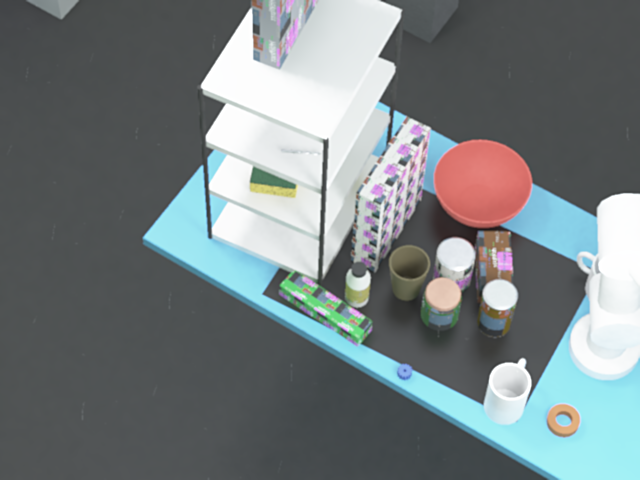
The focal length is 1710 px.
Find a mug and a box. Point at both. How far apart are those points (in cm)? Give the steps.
Mug: pixel (507, 393), depth ≈ 329.2 cm
Box: pixel (492, 259), depth ≈ 336.7 cm
Offset in the image plane ≈ 25.8 cm
Depth offset = 336.7 − 329.2 = 7.5 cm
Total distance = √(offset in the image plane² + depth offset²) = √(25.8² + 7.5²) = 26.9 cm
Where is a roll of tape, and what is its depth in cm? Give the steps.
Position in the image: (569, 414)
Edges: (548, 413), (577, 427)
Apparent size = √((577 − 548)² + (427 − 413)²) = 32 px
Physical size ≈ 6.0 cm
Depth = focal length × physical size / apparent size = 1710 × 6.0 / 32 = 320.6 cm
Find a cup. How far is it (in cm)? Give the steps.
Position in the image: (408, 271)
Edges: (409, 245), (409, 299)
Apparent size = 299 − 245 = 54 px
Physical size ≈ 10.9 cm
Depth = focal length × physical size / apparent size = 1710 × 10.9 / 54 = 345.2 cm
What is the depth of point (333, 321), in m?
3.326
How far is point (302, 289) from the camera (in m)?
3.360
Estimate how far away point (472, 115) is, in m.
4.629
